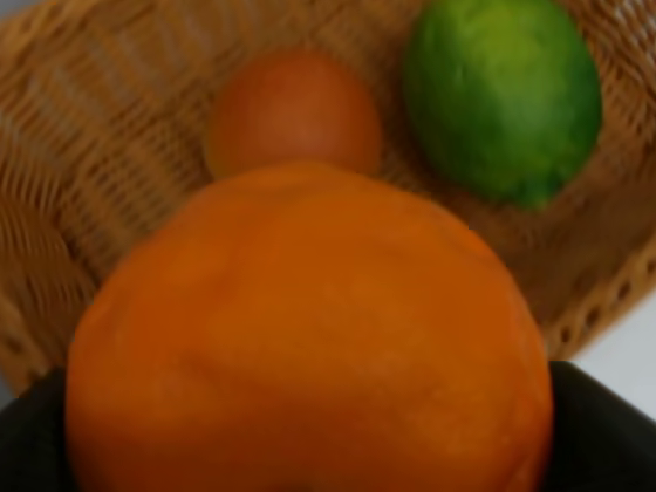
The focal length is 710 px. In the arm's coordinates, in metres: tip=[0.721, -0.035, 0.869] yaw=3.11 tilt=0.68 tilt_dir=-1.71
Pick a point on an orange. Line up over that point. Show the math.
Orange: at (305, 329)
Where the gripper would land: (305, 389)
Error right in the image ~ -0.004 m
Error up in the image ~ 0.006 m
Image right, in the arm's axes = (cos(yaw), sin(yaw)) = (cos(3.11), sin(3.11)) = (-1.000, 0.032)
Image up, in the arm's axes = (-sin(yaw), cos(yaw)) = (-0.032, -1.000)
Move = error right * image right + error up * image up = -0.004 * (-1.000, 0.032) + 0.006 * (-0.032, -1.000) = (0.004, -0.006) m
Goal = tip + move = (0.721, -0.035) + (0.004, -0.006) = (0.725, -0.041) m
Distance to move = sqrt(0.004**2 + (-0.006)**2) = 0.007 m
Lined up before moving (within 0.02 m)? 0.007 < 0.02, so yes
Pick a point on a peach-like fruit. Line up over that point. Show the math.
Peach-like fruit: at (293, 114)
Where the gripper would land: (305, 389)
Error right in the image ~ 0.008 m
Error up in the image ~ 0.091 m
Image right, in the arm's axes = (cos(yaw), sin(yaw)) = (cos(3.11), sin(3.11)) = (-1.000, 0.032)
Image up, in the arm's axes = (-sin(yaw), cos(yaw)) = (-0.032, -1.000)
Move = error right * image right + error up * image up = 0.008 * (-1.000, 0.032) + 0.091 * (-0.032, -1.000) = (-0.011, -0.091) m
Goal = tip + move = (0.721, -0.035) + (-0.011, -0.091) = (0.710, -0.126) m
Distance to move = sqrt((-0.011)**2 + (-0.091)**2) = 0.092 m
Lined up before moving (within 0.02 m)? 0.092 >= 0.02, so no
